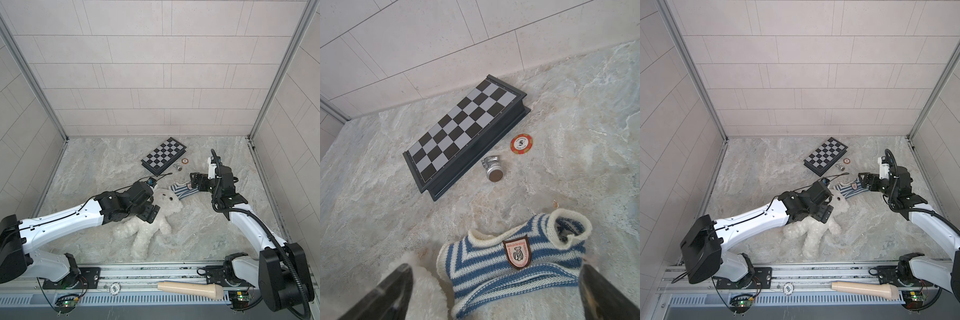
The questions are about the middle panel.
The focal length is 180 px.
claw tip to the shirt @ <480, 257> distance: 16.1 centimeters.
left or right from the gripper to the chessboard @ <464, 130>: Left.
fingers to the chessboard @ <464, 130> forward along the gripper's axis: 28.1 centimeters.
